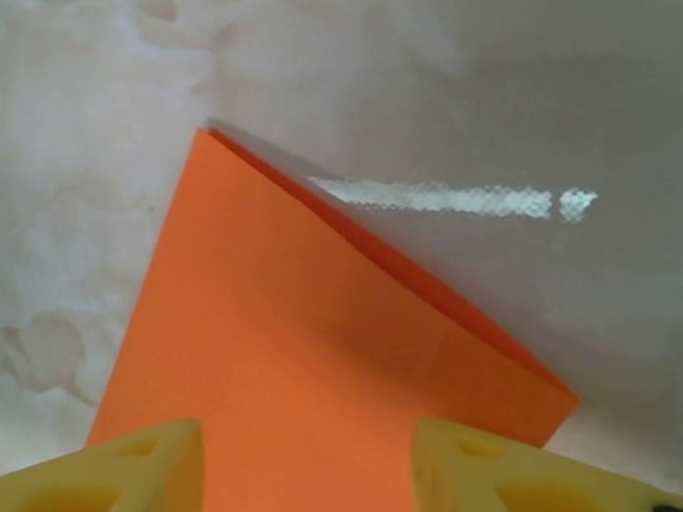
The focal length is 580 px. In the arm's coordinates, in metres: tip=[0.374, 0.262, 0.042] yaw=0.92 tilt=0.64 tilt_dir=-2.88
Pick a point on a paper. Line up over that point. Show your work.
Paper: pixel (305, 369)
Spot straight below the gripper: (376, 393)
Gap right in the image ~ -0.016 m
Gap up in the image ~ 0.003 m
Image right, in the arm's axes = (cos(yaw), sin(yaw)) = (cos(0.92), sin(0.92)) = (0.606, 0.796)
Image up, in the arm's axes = (-sin(yaw), cos(yaw)) = (-0.796, 0.606)
Move = gap right * image right + gap up * image up = -0.016 * (0.606, 0.796) + 0.003 * (-0.796, 0.606) = (-0.012, -0.011) m
Goal = tip + move = (0.374, 0.262) + (-0.012, -0.011) = (0.362, 0.251) m
Distance to move = sqrt((-0.012)**2 + (-0.011)**2) = 0.016 m
Lined up before moving (within 0.02 m)? 0.016 < 0.02, so yes
